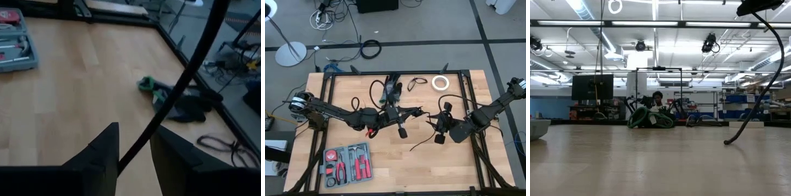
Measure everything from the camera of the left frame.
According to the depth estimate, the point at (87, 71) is forty-seven centimetres from the camera.
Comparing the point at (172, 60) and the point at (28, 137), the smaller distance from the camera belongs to the point at (28, 137).
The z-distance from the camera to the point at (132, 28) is seventy-one centimetres.
